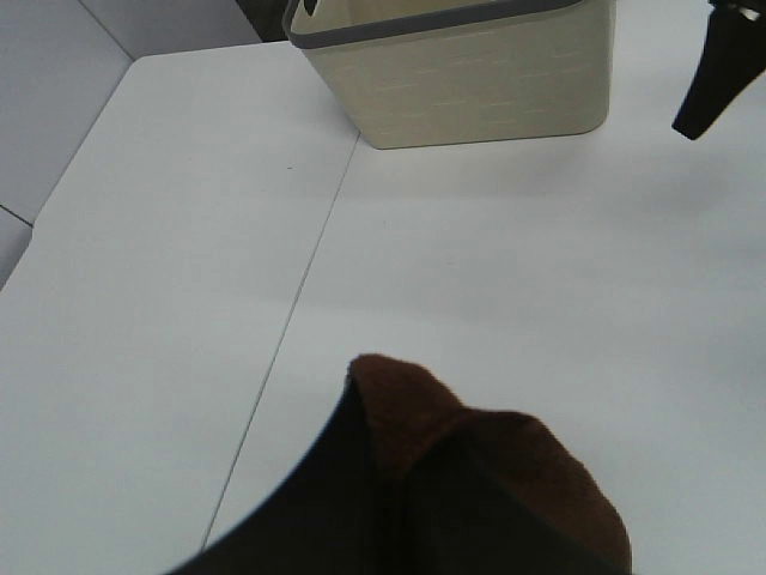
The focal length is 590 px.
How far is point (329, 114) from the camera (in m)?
0.891
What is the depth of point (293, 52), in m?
1.006
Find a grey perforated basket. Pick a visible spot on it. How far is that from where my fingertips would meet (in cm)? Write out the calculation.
Where the fingertips would meet: at (380, 416), depth ≈ 12.1 cm
Grey perforated basket: at (424, 72), depth ≈ 66.0 cm
Forward = object depth − fingertip depth = 66.0 − 12.1 = 53.9 cm
Right of the fingertips ≈ 4.9 cm
Down from the fingertips ≈ -24.2 cm
Total distance = √(forward² + right² + down²) = √(53.9² + 4.9² + (-24.2)²) = 59.3 cm
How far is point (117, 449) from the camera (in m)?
0.734
